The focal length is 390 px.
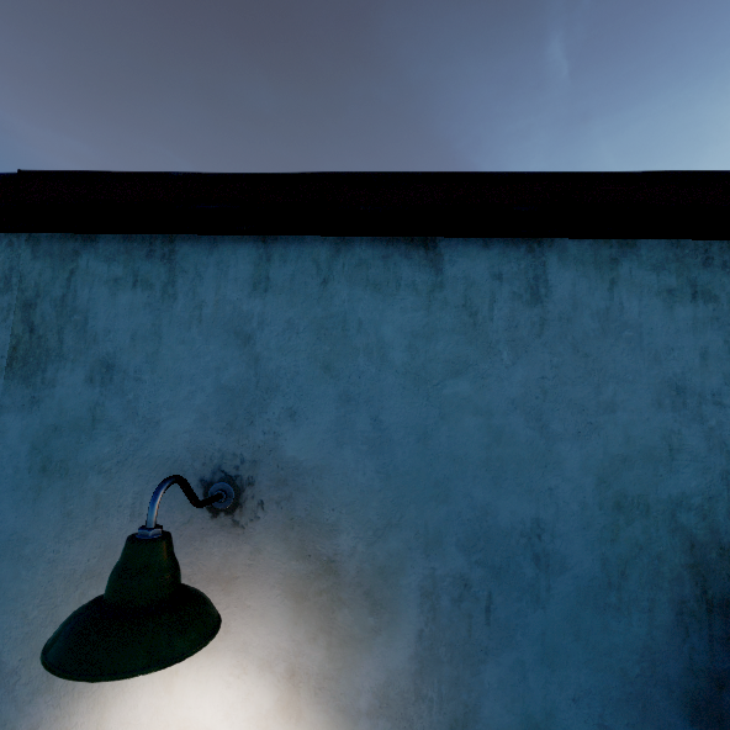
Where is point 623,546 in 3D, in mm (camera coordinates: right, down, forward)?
(1034, 727, 1562)

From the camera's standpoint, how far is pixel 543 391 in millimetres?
1669

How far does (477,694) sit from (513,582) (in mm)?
450

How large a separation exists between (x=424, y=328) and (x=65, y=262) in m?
1.76

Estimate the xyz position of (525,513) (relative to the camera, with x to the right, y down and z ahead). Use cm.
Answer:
(66, 61, 161)

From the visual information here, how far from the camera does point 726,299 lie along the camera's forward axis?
166 centimetres

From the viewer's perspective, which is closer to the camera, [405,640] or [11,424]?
[405,640]

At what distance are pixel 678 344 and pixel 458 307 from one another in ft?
3.03

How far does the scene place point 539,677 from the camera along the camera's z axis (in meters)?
1.52

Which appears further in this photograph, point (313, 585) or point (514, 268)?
point (514, 268)

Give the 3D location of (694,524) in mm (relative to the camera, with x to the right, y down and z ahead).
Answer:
(1312, 634, 1552)

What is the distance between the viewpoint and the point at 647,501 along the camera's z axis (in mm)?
1578

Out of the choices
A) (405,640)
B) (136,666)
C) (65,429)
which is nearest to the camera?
(136,666)

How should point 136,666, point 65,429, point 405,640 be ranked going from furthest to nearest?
point 65,429 → point 405,640 → point 136,666

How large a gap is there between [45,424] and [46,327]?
18.3 inches

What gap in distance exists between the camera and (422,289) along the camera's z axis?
1.77 m

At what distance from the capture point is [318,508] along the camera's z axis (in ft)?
5.51

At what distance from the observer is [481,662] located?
5.07ft

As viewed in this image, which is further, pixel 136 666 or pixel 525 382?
pixel 525 382

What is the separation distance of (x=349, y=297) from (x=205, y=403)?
2.65 ft

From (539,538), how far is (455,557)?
1.15 ft

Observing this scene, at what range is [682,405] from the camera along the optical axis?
5.30 ft

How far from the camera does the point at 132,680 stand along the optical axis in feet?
5.40
